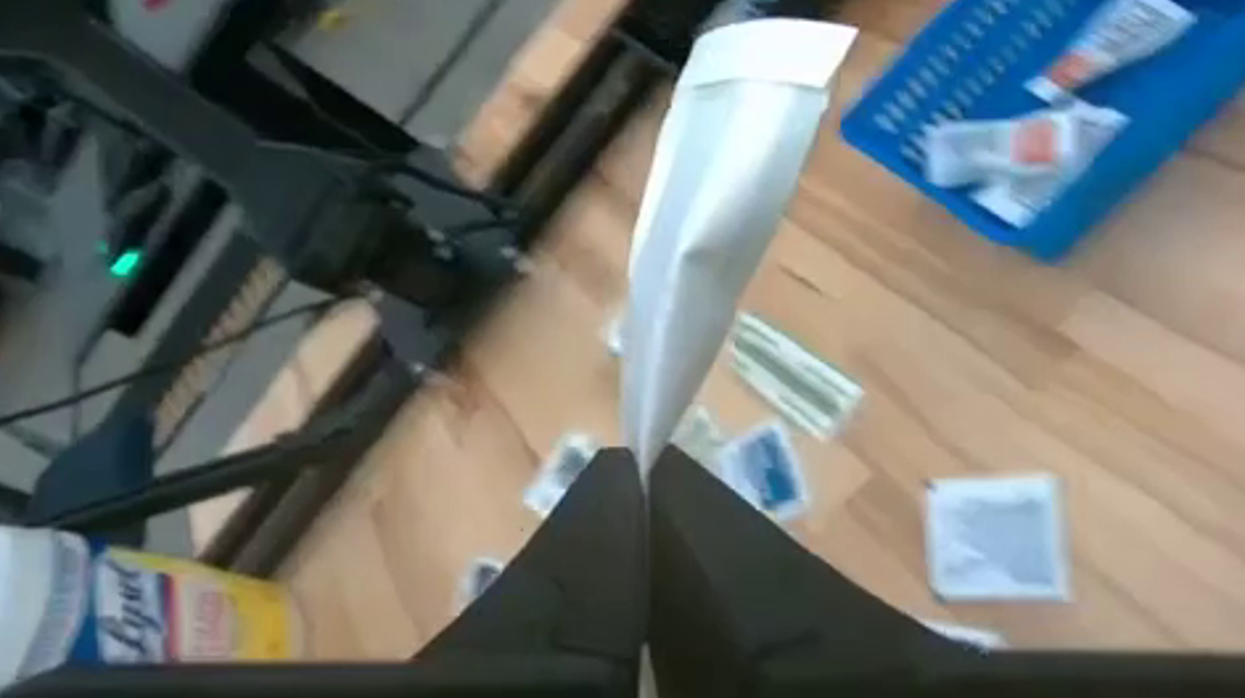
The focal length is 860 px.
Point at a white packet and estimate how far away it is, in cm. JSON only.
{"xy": [643, 429], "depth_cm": 10.1}
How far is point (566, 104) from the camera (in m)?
0.630
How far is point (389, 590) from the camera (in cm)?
57.6
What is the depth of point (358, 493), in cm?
64.3
